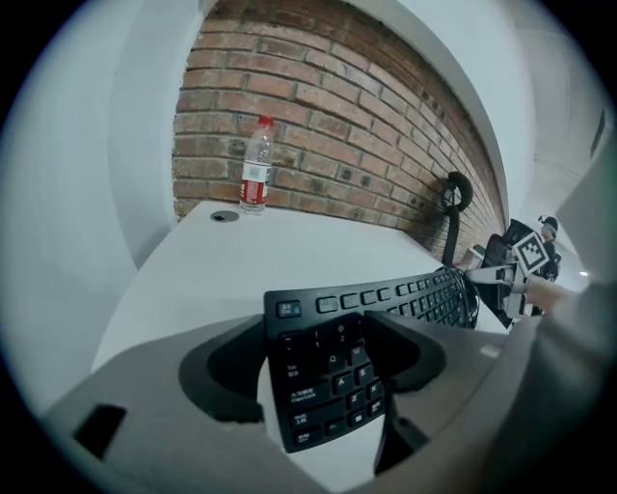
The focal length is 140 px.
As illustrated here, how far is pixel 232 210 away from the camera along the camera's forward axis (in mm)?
340

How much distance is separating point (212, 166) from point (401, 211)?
27.52 inches

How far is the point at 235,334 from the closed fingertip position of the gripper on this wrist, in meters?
0.066

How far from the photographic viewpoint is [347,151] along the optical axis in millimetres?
383

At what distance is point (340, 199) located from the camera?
0.465 meters

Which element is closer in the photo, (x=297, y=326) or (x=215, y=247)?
(x=297, y=326)

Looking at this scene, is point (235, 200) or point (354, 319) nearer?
point (354, 319)

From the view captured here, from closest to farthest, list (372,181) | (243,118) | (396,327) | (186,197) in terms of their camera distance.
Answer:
(396,327) < (243,118) < (186,197) < (372,181)

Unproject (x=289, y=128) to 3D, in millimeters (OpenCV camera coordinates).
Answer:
(-57, -300, 313)

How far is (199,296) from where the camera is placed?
0.461 ft

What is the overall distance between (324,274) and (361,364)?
0.151 meters

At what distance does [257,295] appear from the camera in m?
0.170

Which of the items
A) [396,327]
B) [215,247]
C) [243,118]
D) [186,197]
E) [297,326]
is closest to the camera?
[396,327]

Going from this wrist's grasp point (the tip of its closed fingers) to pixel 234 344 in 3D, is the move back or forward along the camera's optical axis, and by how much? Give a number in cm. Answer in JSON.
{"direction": "back", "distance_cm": 4.7}

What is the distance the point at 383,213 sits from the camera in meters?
0.546

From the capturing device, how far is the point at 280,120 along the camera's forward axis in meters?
0.295

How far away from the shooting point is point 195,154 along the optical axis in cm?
27.9

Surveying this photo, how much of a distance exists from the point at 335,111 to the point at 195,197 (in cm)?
45.6

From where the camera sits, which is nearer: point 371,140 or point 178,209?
point 178,209

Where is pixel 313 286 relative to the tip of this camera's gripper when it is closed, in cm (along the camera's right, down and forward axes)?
(-0.5, 0.6, 10.0)

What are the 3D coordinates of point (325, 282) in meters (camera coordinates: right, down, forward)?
(0.021, 0.057, 0.222)

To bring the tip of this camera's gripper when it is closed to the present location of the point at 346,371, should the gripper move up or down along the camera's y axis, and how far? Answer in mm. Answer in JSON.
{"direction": "down", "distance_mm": 44}

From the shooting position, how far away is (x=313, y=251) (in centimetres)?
28.6

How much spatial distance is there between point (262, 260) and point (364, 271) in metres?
0.191

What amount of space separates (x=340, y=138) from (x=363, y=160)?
104 millimetres

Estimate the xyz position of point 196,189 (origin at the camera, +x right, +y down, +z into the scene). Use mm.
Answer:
(-320, -155, 327)

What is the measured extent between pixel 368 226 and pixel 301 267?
387 millimetres
